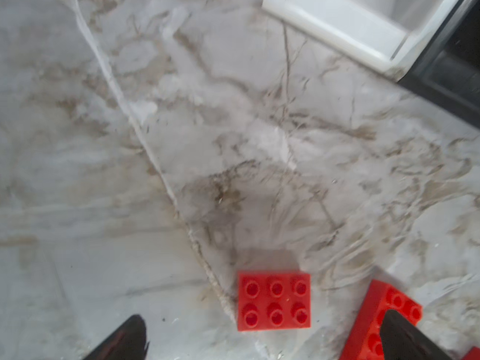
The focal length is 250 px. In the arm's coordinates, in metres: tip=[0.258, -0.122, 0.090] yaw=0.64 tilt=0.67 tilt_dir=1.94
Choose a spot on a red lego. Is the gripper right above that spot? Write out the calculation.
Red lego: pixel (272, 293)
Spot straight below the gripper: (237, 293)
Error right in the image ~ 0.022 m
Error up in the image ~ 0.000 m
Image right, in the arm's axes = (cos(yaw), sin(yaw)) = (cos(0.64), sin(0.64)) = (0.802, 0.597)
Image up, in the arm's axes = (-sin(yaw), cos(yaw)) = (-0.597, 0.802)
Move = error right * image right + error up * image up = 0.022 * (0.802, 0.597) + 0.000 * (-0.597, 0.802) = (0.018, 0.013) m
New position = tip + move = (0.258, -0.122) + (0.018, 0.013) = (0.276, -0.109) m
Distance to move = sqrt(0.018**2 + 0.013**2) = 0.022 m
Lined up (within 0.02 m)? 0.022 >= 0.02, so no
